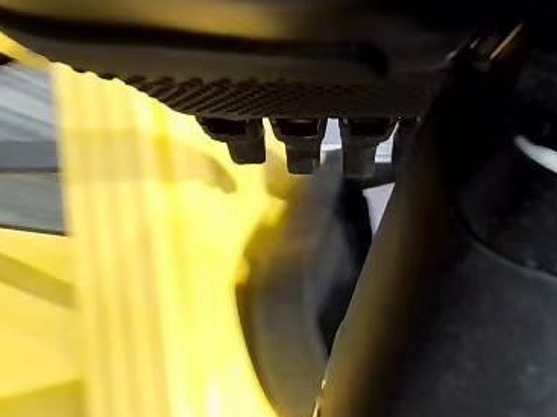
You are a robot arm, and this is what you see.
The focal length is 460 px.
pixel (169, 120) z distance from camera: 9 inches.
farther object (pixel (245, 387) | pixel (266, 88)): Pixel (245, 387).
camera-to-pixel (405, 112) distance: 3 inches.
